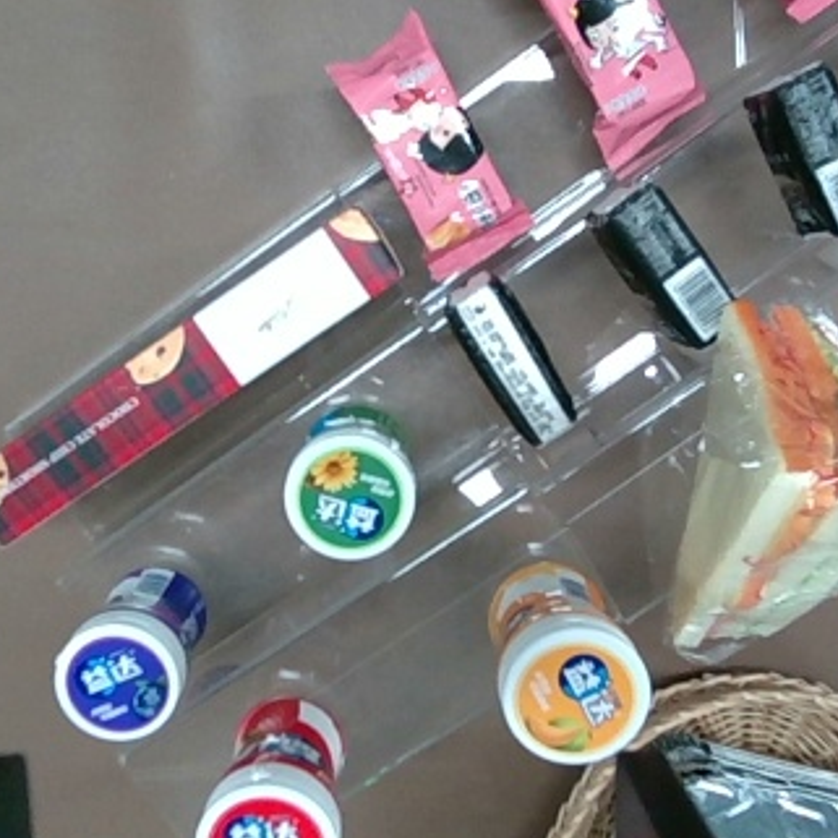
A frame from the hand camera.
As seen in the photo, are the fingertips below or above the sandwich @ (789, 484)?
below
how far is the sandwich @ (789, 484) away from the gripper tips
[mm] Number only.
231
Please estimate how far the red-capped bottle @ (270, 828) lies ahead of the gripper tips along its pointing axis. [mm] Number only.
209
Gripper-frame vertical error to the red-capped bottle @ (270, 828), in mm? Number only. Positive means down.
+130
